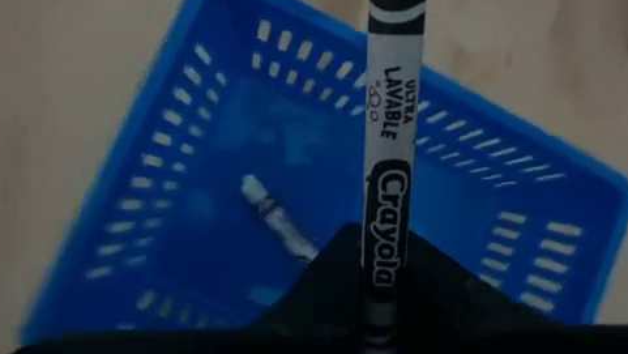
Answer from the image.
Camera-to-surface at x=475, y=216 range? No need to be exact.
18 centimeters.
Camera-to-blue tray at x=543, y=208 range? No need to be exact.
16 centimeters.
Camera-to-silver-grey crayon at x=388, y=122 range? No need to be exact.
7 centimeters.
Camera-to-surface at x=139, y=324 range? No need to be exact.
14 centimeters.
